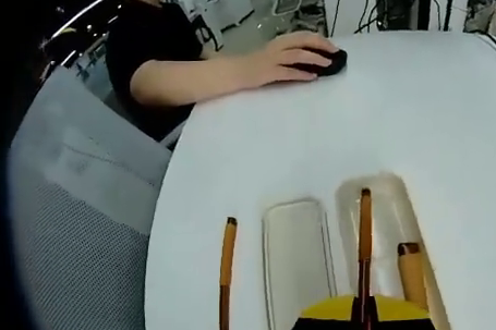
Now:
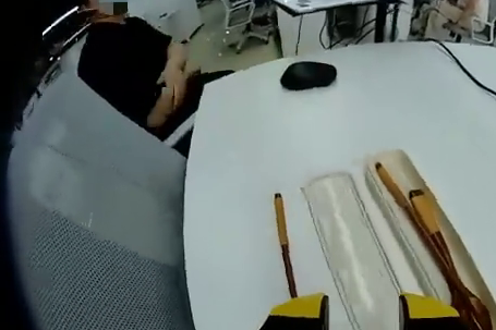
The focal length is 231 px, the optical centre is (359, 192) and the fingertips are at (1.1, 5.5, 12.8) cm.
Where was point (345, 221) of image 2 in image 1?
[300, 268]
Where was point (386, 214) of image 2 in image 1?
[352, 262]
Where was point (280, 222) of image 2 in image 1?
[226, 257]
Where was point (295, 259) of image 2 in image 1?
[234, 303]
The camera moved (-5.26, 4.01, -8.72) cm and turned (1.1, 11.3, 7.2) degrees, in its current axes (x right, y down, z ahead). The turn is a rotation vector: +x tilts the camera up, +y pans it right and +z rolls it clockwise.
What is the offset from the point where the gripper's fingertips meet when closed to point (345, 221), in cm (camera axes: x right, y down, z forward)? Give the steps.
In image 1: (300, 268)
Lens distortion: small
Without the rotation = (300, 268) rotated by (-1.1, -11.3, -7.2) degrees = (259, 289)
Disparity in x = 259 - 345 = -86 px
Pixels from centre = 259 - 359 = -100 px
Depth = (focal length · move right - pixels from centre · move ahead) / disparity = (231 · (-5.26) - (-100) · (-8.72)) / (-86) = (-1215.06 - 872) / (-86) = -2087.06 / (-86) = 24.3 cm
Right of the camera = (x - centre x) · depth / focal length = (345 - 359) · 24.3 / 231 = -1.5 cm
Down from the camera = (y - centre y) · depth / focal length = (221 - 192) · 24.3 / 231 = 3.1 cm
Offset = (right, down, depth) - fingertips = (-1.5, 3.1, 24.3) - (1.1, 5.5, 12.8) = (-2.6, -2.4, 11.5) cm
Between the fingers? no
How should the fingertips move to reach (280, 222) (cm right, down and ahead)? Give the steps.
In image 1: (226, 257)
Lens distortion: too large to triangulate
Depth ≈ 23.2 cm
Right of the camera ≈ -8.3 cm
Down from the camera ≈ 3.2 cm
Offset = (right, down, depth) - fingertips = (-8.3, 3.2, 23.2) - (1.1, 5.5, 12.8) = (-9.4, -2.3, 10.4) cm
Between the fingers? no
